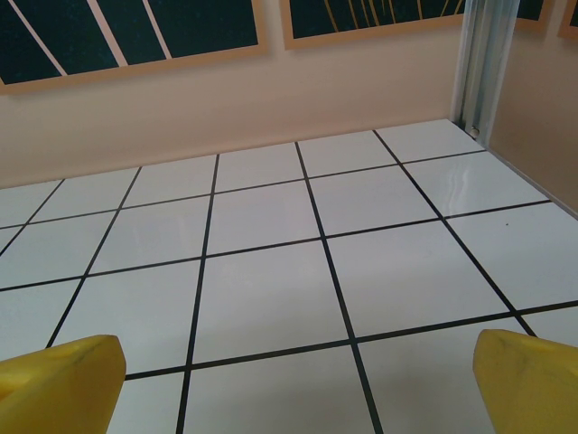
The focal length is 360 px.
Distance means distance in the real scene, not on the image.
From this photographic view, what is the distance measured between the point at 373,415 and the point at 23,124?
1.701ft

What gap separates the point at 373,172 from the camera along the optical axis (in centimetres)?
37.1

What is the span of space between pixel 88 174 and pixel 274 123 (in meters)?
0.268

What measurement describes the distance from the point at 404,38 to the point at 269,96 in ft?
0.595

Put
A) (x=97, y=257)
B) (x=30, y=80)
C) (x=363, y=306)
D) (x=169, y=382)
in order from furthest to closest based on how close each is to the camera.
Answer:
1. (x=30, y=80)
2. (x=97, y=257)
3. (x=363, y=306)
4. (x=169, y=382)

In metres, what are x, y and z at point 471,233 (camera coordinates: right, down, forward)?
(0.143, 0.010, 0.276)

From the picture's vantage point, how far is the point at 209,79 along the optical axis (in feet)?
1.454

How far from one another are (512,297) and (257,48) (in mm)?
375

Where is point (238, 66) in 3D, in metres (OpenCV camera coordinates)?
(-0.062, -0.190, 0.438)

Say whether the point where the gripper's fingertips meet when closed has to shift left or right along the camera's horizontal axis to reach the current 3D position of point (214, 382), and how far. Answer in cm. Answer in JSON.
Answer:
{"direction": "left", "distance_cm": 4.5}

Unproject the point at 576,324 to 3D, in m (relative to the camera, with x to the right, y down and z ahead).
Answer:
(0.166, 0.060, 0.204)

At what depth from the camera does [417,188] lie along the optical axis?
1.102ft

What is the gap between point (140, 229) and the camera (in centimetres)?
33.8

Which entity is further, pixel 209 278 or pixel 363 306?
pixel 209 278

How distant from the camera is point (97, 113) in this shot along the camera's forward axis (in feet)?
1.484

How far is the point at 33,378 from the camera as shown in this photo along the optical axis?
69 mm

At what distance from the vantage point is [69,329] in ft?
0.813

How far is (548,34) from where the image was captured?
358 millimetres

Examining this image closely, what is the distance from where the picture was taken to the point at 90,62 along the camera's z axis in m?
0.420

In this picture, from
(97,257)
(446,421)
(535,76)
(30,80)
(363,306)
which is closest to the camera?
(446,421)

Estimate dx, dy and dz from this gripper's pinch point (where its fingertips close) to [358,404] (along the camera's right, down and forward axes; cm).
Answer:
(3.4, 6.0, 9.0)

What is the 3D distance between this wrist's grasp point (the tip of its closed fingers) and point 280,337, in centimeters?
13.4

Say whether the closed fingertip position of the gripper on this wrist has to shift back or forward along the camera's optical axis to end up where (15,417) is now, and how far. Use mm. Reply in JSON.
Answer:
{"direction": "back", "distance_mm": 33}

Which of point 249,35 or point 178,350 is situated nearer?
point 178,350

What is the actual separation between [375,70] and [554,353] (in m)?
0.446

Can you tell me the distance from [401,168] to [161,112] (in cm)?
30.8

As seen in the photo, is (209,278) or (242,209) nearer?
(209,278)
